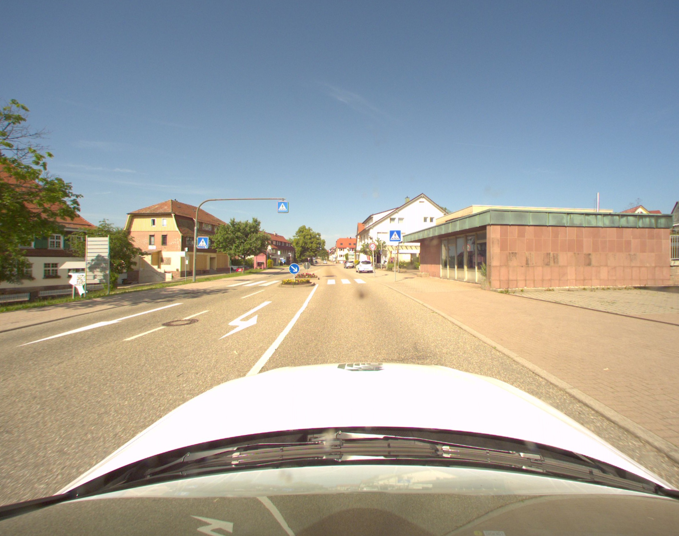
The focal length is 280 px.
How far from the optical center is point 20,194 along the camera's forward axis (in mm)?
8439

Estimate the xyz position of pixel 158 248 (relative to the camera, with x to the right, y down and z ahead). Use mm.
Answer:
(-30837, -3496, 49587)

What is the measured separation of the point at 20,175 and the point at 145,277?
46979mm

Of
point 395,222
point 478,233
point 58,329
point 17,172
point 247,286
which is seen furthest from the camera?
point 395,222

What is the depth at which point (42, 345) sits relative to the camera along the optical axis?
5.73 meters

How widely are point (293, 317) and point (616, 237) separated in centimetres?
1481

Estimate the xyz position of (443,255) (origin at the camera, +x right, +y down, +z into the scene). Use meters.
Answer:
(7.51, -0.93, 19.49)

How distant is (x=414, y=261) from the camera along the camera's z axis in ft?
144

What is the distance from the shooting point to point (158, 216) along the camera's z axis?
49329 millimetres

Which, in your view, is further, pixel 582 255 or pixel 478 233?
pixel 478 233

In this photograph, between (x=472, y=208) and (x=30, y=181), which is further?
(x=472, y=208)

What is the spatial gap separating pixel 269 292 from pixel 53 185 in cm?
839

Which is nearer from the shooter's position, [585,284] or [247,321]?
[247,321]

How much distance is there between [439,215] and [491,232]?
1497 inches

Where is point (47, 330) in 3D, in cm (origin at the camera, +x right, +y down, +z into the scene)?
(-684, 144, 703)

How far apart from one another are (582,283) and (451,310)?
28.8 feet

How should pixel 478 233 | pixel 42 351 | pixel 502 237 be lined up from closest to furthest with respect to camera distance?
pixel 42 351, pixel 502 237, pixel 478 233

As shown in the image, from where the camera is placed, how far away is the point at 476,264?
48.6ft

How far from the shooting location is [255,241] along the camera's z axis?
98.7ft

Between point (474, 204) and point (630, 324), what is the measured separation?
28.2 metres

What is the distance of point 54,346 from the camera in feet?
18.2

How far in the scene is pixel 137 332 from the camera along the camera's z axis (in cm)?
645

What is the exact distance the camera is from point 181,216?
49730 millimetres
